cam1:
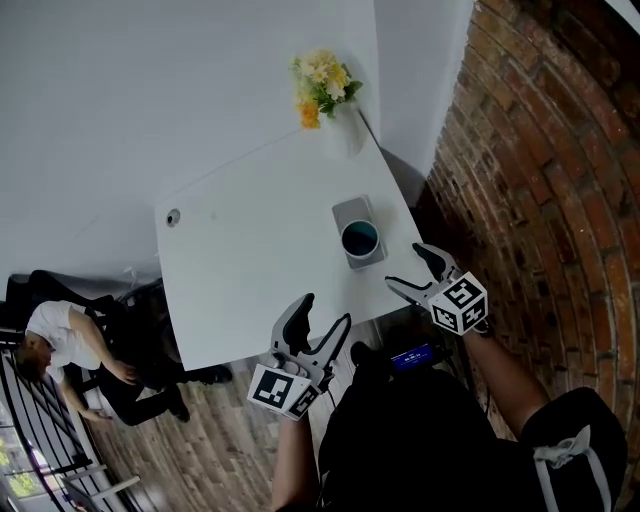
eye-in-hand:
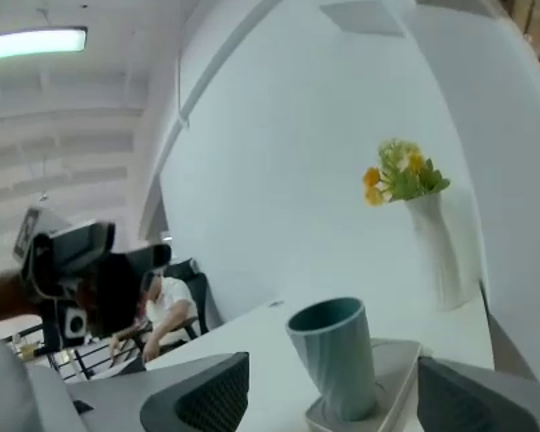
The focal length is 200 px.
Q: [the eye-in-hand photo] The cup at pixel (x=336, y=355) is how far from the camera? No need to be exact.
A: 13 centimeters
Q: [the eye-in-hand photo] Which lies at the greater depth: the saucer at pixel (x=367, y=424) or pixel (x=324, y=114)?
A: Pixel (x=324, y=114)
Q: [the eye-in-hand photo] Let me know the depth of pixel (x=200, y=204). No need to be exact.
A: 136 centimeters
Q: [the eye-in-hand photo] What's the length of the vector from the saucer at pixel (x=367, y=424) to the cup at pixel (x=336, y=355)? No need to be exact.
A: 10 centimeters
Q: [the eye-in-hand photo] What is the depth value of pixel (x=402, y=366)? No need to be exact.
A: 17 centimeters
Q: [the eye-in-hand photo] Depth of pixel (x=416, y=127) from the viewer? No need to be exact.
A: 38 centimeters
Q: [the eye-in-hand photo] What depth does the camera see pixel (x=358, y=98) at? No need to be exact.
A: 51 centimeters
